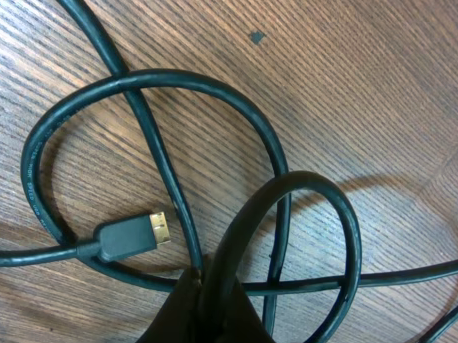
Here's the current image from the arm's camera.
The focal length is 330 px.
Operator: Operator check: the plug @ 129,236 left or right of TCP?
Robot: left
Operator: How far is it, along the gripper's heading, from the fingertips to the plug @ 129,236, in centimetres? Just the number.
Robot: 2.9
